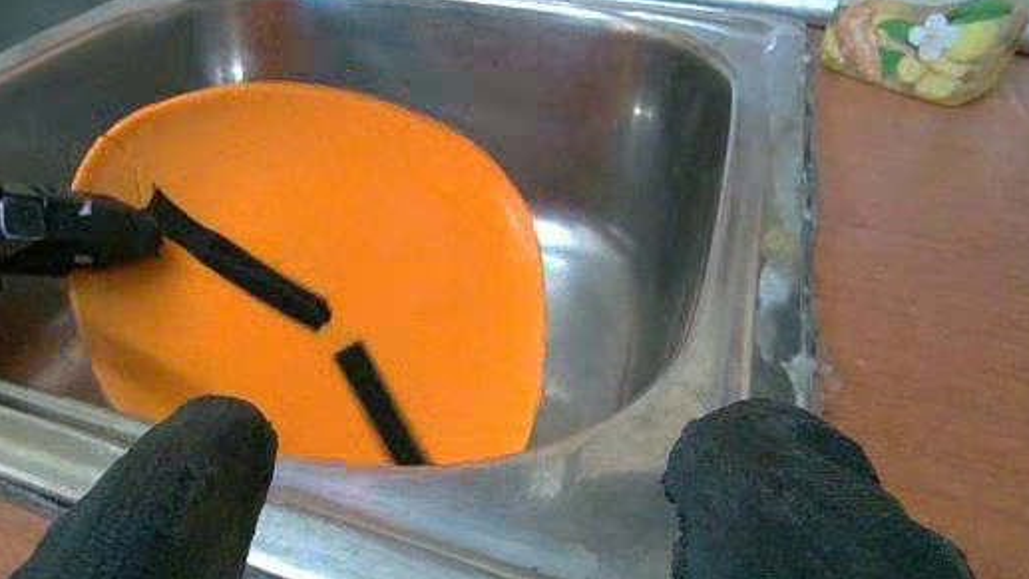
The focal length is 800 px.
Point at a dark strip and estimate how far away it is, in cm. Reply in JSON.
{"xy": [207, 247], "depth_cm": 33.7}
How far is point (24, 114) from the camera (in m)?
0.409
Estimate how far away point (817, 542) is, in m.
0.071
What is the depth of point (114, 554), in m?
0.069
